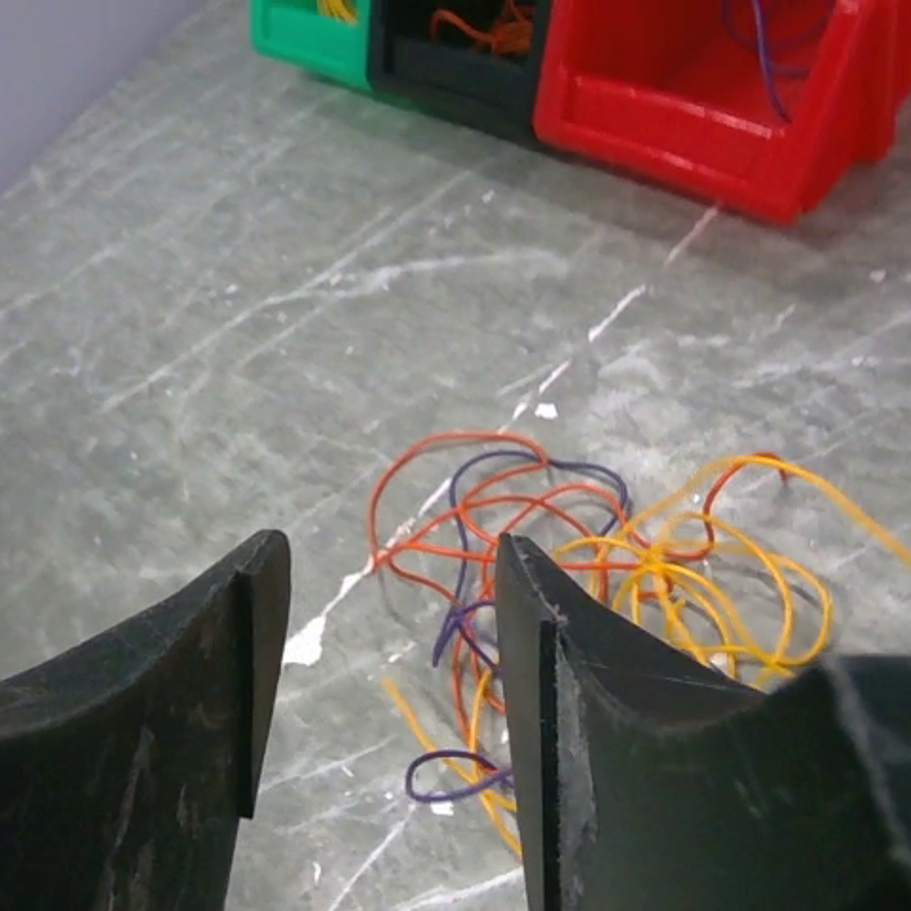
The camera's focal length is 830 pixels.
Estimate from the photo: is the black plastic bin at <465, 84> within 0.12 m of the gripper's fingertips in a straight line?
a) No
b) Yes
a
To bring the black plastic bin at <465, 84> to the red plastic bin at <651, 93>, is the motion to the right or to the left in the image?
a) left
b) right
b
